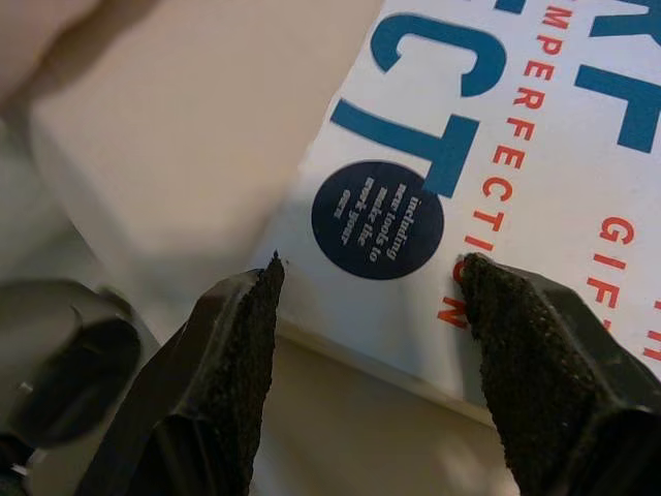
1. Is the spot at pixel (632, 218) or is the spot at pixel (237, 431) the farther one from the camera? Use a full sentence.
Of the spot at pixel (632, 218) and the spot at pixel (237, 431), the camera is farther from the spot at pixel (632, 218).
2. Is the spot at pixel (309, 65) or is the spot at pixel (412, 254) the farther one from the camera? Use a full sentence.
Of the spot at pixel (309, 65) and the spot at pixel (412, 254), the camera is farther from the spot at pixel (309, 65).
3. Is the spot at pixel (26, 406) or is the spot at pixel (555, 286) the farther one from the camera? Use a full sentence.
Of the spot at pixel (26, 406) and the spot at pixel (555, 286), the camera is farther from the spot at pixel (26, 406).
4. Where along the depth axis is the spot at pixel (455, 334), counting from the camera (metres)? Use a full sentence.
In this image, the depth of the spot at pixel (455, 334) is roughly 0.102 metres.
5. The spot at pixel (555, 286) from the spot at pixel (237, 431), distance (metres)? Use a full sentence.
In the real scene, the spot at pixel (555, 286) and the spot at pixel (237, 431) are separated by 0.061 metres, point to point.
